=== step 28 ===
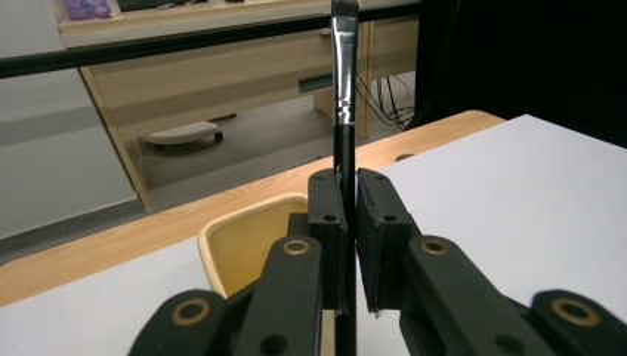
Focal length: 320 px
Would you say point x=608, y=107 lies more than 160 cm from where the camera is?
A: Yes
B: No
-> B
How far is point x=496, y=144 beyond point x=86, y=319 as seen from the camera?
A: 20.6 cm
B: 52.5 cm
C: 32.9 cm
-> A
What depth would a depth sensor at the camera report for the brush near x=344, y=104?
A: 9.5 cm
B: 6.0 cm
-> A
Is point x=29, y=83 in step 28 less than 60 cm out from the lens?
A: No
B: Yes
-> A
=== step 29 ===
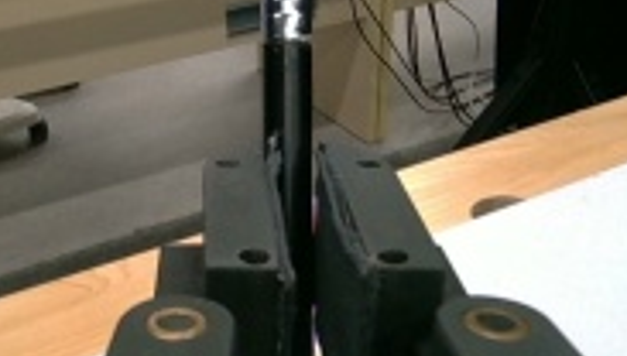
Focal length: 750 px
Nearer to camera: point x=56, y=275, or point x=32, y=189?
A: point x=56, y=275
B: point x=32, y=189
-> A
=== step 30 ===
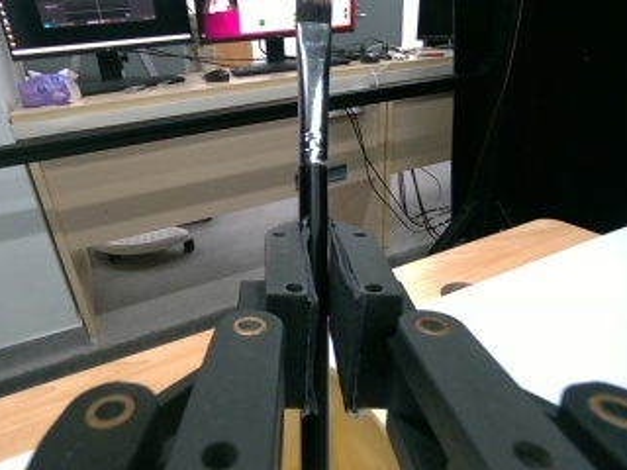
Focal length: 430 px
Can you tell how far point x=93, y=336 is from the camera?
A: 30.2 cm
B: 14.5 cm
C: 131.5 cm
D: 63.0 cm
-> C
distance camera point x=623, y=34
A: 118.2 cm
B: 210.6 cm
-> A
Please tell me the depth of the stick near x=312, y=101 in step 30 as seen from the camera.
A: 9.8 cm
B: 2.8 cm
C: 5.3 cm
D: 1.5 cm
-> A
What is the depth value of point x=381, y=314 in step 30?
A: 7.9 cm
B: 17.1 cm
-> A
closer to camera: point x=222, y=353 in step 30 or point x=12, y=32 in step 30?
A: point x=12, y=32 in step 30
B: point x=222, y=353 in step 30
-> B
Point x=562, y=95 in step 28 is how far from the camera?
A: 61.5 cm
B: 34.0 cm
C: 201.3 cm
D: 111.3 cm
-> D
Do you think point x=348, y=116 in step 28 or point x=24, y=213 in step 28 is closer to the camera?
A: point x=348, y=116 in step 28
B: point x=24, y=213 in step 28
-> A
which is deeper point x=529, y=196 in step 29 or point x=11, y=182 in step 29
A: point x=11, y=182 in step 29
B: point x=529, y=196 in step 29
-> A
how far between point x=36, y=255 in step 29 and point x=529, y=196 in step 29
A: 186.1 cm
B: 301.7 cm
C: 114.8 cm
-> C
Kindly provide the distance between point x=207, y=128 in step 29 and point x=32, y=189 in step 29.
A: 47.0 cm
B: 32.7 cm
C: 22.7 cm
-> A
